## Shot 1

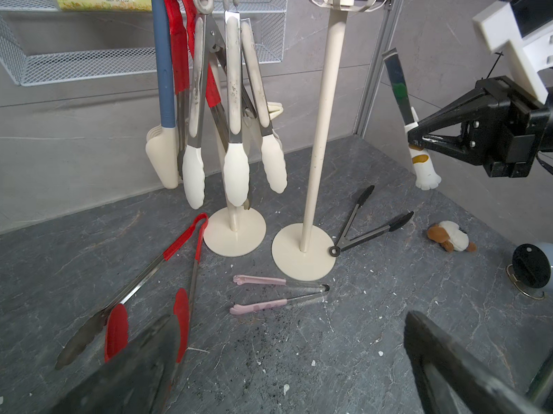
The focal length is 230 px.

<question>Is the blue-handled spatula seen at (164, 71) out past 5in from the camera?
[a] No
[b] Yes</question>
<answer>[b] Yes</answer>
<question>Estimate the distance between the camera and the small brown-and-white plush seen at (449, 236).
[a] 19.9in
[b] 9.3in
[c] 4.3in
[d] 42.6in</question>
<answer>[a] 19.9in</answer>
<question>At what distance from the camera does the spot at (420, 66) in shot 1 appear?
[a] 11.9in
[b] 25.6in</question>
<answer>[b] 25.6in</answer>
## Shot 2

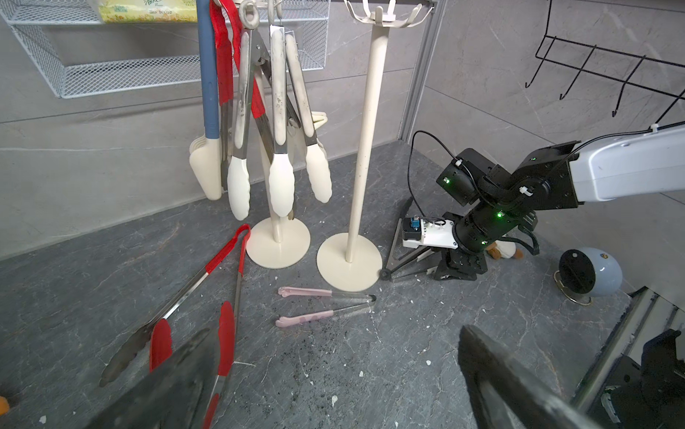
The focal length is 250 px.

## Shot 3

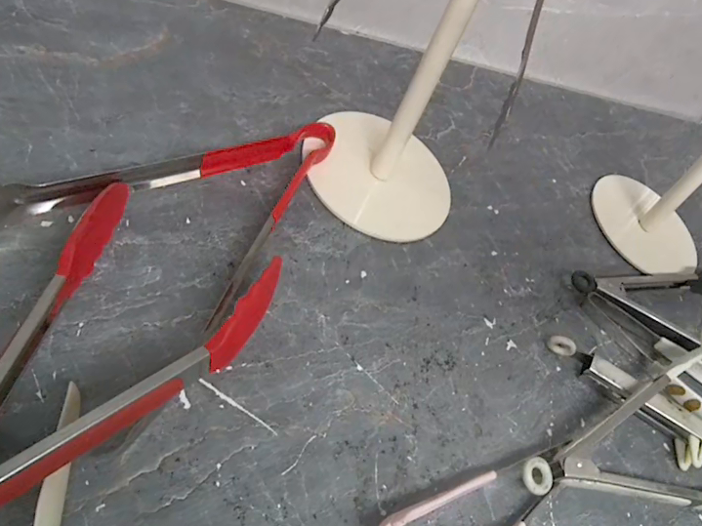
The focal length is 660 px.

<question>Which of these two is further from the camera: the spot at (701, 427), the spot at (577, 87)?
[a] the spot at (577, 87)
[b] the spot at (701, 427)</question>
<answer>[a] the spot at (577, 87)</answer>
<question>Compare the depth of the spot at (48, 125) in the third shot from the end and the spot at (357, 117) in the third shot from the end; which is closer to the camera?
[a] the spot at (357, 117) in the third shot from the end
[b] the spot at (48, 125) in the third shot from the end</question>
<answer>[b] the spot at (48, 125) in the third shot from the end</answer>
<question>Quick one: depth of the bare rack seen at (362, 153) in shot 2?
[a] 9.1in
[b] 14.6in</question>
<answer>[b] 14.6in</answer>
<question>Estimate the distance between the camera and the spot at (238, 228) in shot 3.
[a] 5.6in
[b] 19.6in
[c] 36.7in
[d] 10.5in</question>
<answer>[b] 19.6in</answer>
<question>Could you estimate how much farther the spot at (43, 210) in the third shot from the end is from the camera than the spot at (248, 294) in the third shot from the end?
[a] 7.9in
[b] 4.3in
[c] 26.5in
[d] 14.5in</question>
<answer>[b] 4.3in</answer>
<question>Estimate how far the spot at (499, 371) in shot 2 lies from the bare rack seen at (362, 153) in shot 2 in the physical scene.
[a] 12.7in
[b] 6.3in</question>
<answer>[a] 12.7in</answer>
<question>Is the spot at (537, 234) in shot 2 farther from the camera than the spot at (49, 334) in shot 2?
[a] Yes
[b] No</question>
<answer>[a] Yes</answer>
